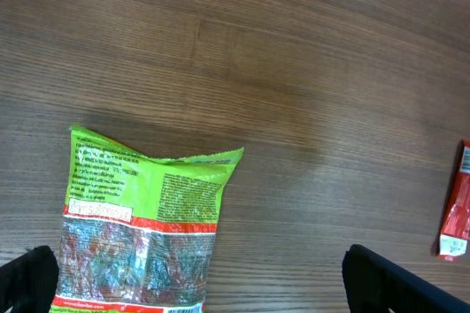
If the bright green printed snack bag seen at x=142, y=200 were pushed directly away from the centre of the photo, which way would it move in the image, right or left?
Left.
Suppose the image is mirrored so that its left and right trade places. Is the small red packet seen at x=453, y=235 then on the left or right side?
Left.
